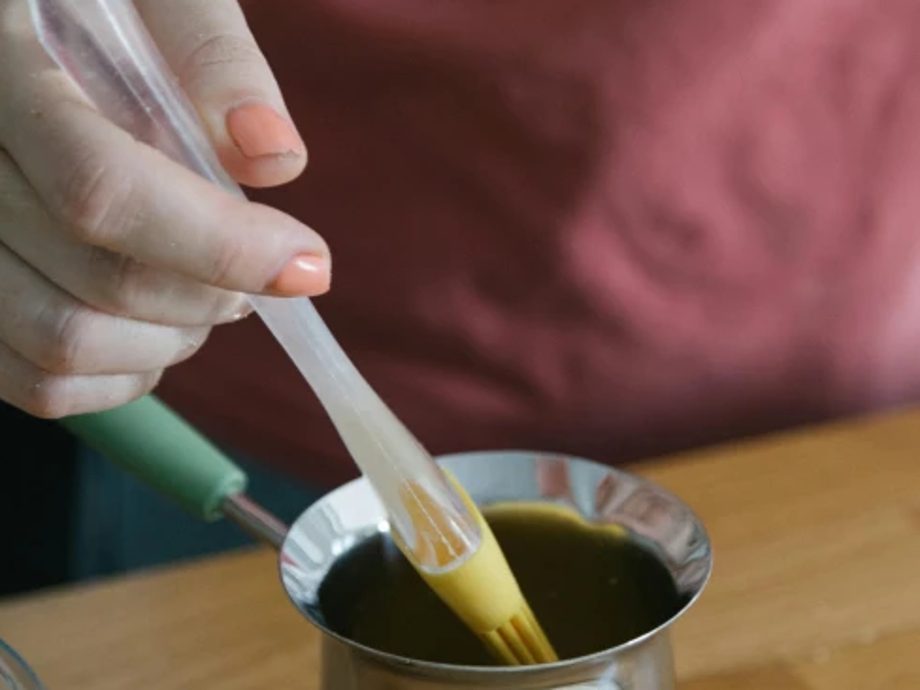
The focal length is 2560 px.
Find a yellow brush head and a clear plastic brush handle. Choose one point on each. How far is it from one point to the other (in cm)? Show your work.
Yellow brush head: pixel (476, 583), depth ~ 52.3 cm
Clear plastic brush handle: pixel (178, 131), depth ~ 50.5 cm
Gap across the image ~ 10.8 cm
Depth gap = 52.3 - 50.5 = 1.8 cm
Total distance = sqrt(gap across the image**2 + depth gap**2) = sqrt(10.8**2 + 1.8**2) = 10.9 cm
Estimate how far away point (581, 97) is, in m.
0.701
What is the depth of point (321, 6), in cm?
71.4
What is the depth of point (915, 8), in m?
0.715
